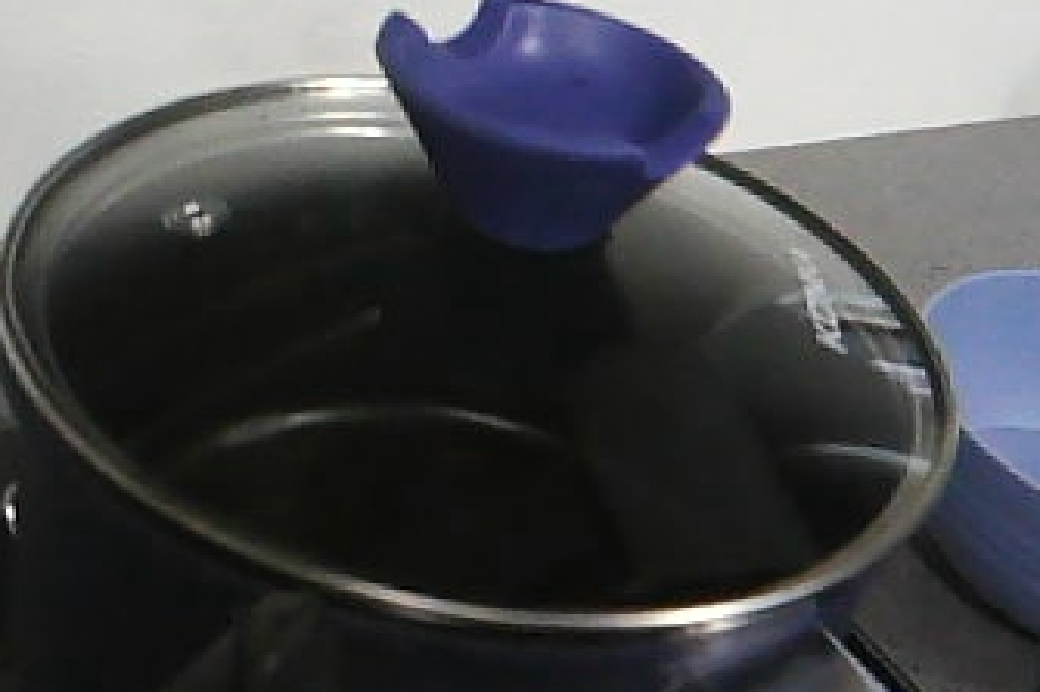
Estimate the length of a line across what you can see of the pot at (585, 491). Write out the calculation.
True size ≈ 14.2 cm
Opposite edges: (20, 522), (908, 531)
Size in pixels = sqrt((908 - 20)^2 + (531 - 522)^2) = 888 px
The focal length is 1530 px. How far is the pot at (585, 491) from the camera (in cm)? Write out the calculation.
Distance = focal length * true size / size in pixels = 1530 * 14.2 / 888 = 24.5 cm
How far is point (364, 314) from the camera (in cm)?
28.4
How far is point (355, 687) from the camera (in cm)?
21.3
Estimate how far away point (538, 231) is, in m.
0.251
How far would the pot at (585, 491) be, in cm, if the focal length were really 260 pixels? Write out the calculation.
Distance = focal length * true size / size in pixels = 260 * 14.2 / 888 = 4.2 cm
